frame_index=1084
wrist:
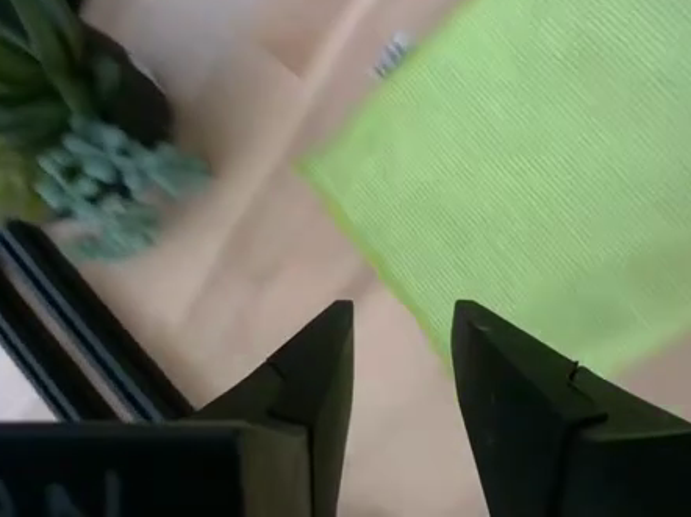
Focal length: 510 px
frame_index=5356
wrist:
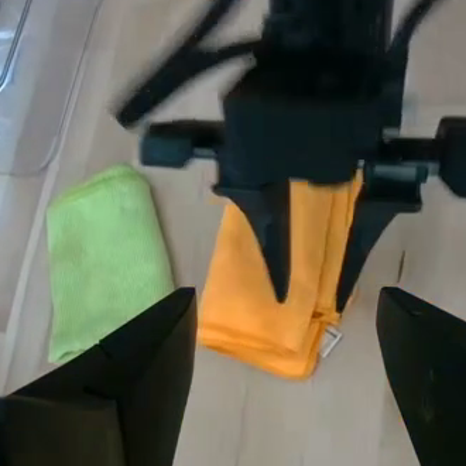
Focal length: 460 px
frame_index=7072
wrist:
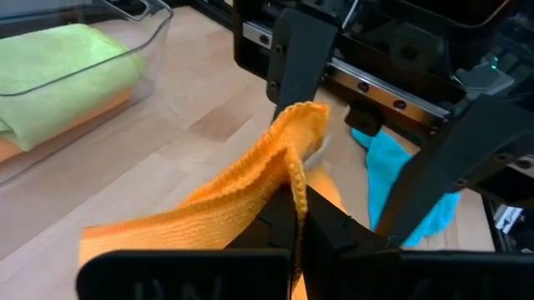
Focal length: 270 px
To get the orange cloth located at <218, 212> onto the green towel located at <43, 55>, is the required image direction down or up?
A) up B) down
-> A)
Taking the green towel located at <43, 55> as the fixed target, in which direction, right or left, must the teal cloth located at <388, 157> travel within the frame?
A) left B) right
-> A)
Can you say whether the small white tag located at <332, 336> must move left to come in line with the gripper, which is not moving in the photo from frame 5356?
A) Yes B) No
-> A)
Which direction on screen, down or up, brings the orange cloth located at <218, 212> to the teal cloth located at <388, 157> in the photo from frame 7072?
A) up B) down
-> A)
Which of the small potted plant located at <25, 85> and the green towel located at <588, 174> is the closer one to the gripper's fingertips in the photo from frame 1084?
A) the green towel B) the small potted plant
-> A)
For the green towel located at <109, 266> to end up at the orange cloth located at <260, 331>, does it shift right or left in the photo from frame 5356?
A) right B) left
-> A)
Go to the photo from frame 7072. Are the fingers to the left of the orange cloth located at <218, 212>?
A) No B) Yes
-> A)
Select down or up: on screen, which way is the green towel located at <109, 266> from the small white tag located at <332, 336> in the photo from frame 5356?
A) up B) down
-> A)
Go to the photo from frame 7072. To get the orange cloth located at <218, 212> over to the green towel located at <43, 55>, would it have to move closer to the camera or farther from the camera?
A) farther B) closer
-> A)
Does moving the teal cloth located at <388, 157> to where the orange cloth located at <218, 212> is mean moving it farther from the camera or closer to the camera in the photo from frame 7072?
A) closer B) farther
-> A)
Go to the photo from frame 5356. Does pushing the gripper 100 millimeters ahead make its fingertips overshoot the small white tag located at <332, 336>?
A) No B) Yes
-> A)
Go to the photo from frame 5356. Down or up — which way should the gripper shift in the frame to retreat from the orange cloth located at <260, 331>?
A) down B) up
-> B)
